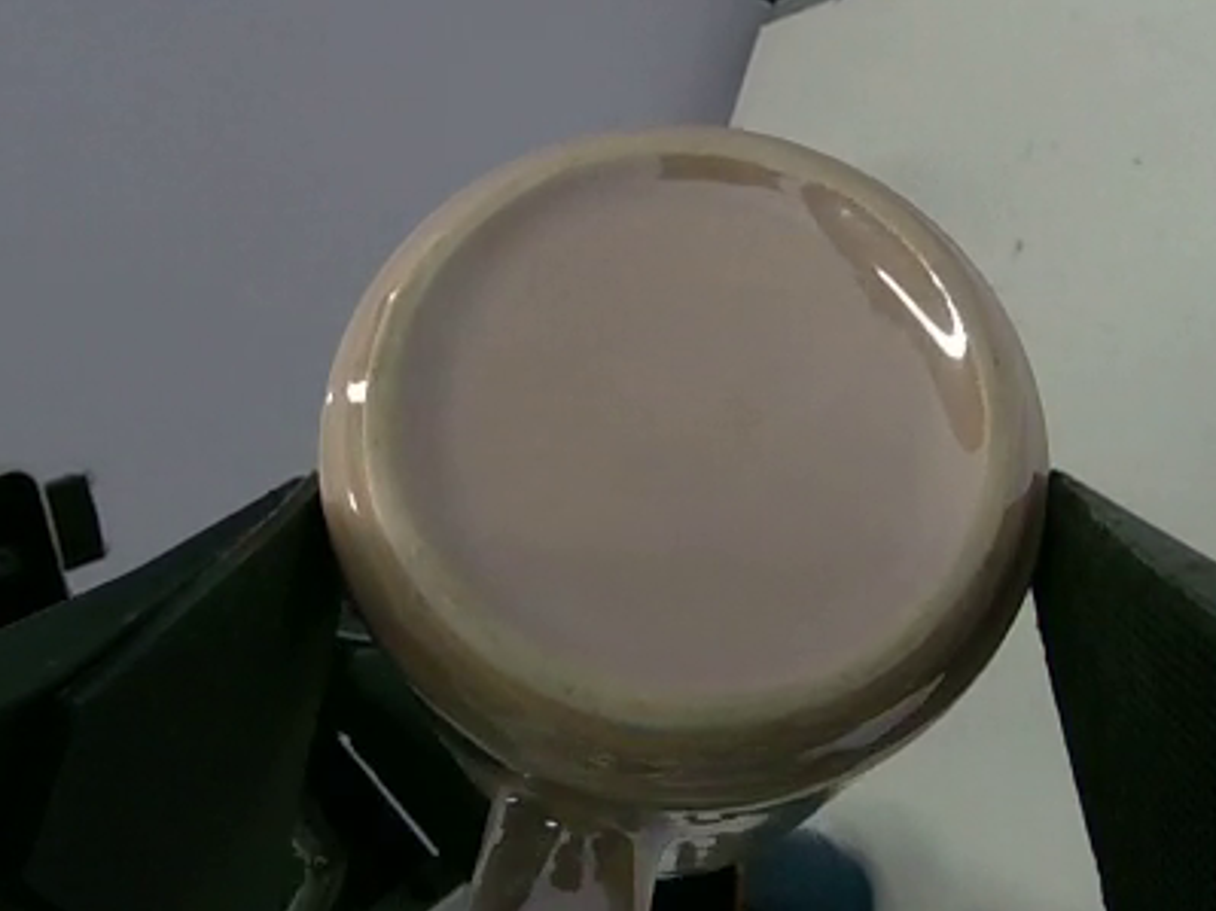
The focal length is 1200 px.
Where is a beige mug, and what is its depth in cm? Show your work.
Location: (681, 437)
Edge pixels: (380, 638), (1039, 485)
Span in pixels = sqrt((1039 - 380)**2 + (638 - 485)**2) = 677 px
Actual span ~ 7.2 cm
Depth = focal length * actual span / span in pixels = 1200 * 7.2 / 677 = 12.8 cm
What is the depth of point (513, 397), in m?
0.13
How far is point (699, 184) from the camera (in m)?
0.14
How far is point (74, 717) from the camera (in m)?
0.08
